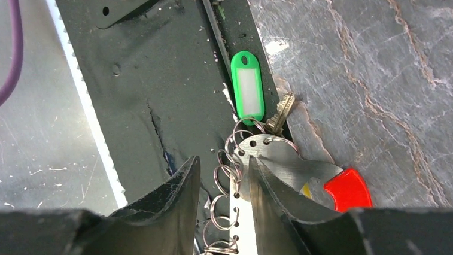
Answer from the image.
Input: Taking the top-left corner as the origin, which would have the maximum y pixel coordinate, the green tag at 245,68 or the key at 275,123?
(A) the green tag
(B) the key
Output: B
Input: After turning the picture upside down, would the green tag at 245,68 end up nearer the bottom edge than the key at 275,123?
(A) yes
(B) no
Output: A
